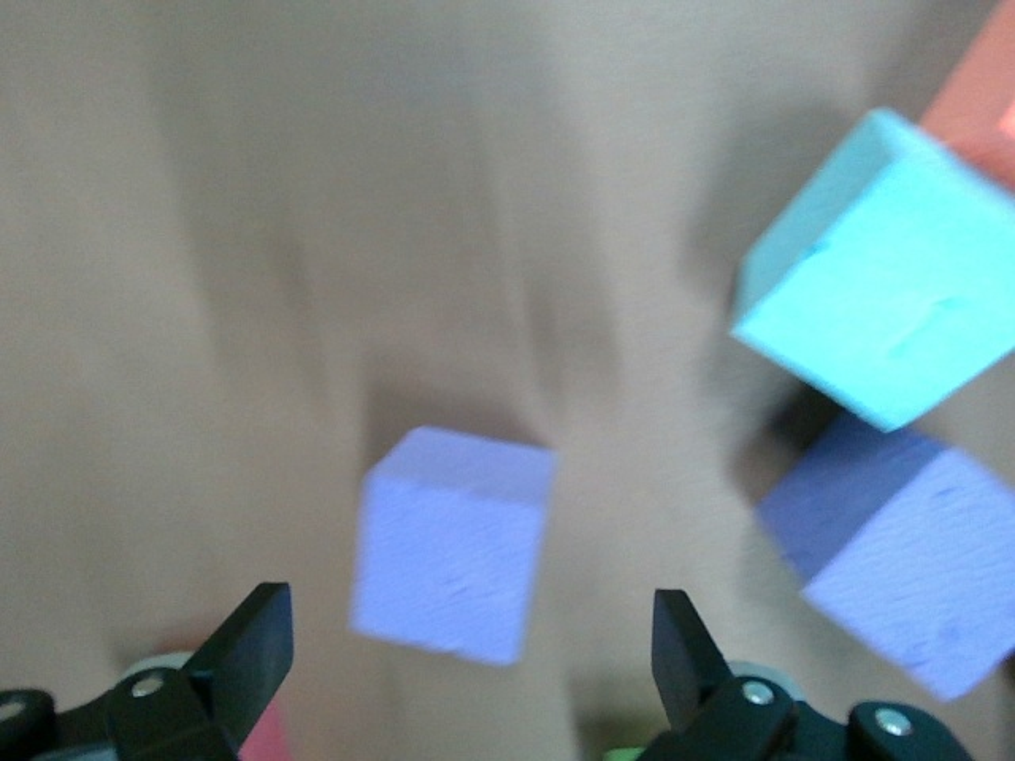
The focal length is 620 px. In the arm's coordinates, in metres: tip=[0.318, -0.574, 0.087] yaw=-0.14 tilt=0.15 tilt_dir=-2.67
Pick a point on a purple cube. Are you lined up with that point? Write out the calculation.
Purple cube: at (893, 527)
Where the gripper would land: (494, 558)
Gap right in the image: about 0.121 m
Gap up in the image: about 0.015 m
Image right, in the arm's axes = (cos(yaw), sin(yaw)) = (cos(-0.14), sin(-0.14)) = (0.990, -0.140)
Image up, in the arm's axes = (-sin(yaw), cos(yaw)) = (0.140, 0.990)
Move = gap right * image right + gap up * image up = 0.121 * (0.990, -0.140) + 0.015 * (0.140, 0.990) = (0.122, -0.002) m
Goal = tip + move = (0.318, -0.574) + (0.122, -0.002) = (0.440, -0.576) m
Length of the move = sqrt(0.122^2 + (-0.002)^2) = 0.122 m
Lined up (within 0.02 m)? 0.122 >= 0.02, so no
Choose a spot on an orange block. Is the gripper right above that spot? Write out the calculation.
Orange block: at (971, 114)
Where the gripper would land: (494, 558)
Gap right in the image: about 0.146 m
Gap up in the image: about 0.135 m
Image right, in the arm's axes = (cos(yaw), sin(yaw)) = (cos(-0.14), sin(-0.14)) = (0.990, -0.140)
Image up, in the arm's axes = (-sin(yaw), cos(yaw)) = (0.140, 0.990)
Move = gap right * image right + gap up * image up = 0.146 * (0.990, -0.140) + 0.135 * (0.140, 0.990) = (0.163, 0.113) m
Goal = tip + move = (0.318, -0.574) + (0.163, 0.113) = (0.481, -0.461) m
Length of the move = sqrt(0.163^2 + 0.113^2) = 0.198 m
Lined up (within 0.02 m)? 0.198 >= 0.02, so no
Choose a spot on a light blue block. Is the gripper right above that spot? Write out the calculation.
Light blue block: at (876, 292)
Where the gripper would land: (494, 558)
Gap right in the image: about 0.109 m
Gap up in the image: about 0.084 m
Image right, in the arm's axes = (cos(yaw), sin(yaw)) = (cos(-0.14), sin(-0.14)) = (0.990, -0.140)
Image up, in the arm's axes = (-sin(yaw), cos(yaw)) = (0.140, 0.990)
Move = gap right * image right + gap up * image up = 0.109 * (0.990, -0.140) + 0.084 * (0.140, 0.990) = (0.120, 0.068) m
Goal = tip + move = (0.318, -0.574) + (0.120, 0.068) = (0.438, -0.506) m
Length of the move = sqrt(0.120^2 + 0.068^2) = 0.138 m
Lined up (within 0.02 m)? 0.138 >= 0.02, so no
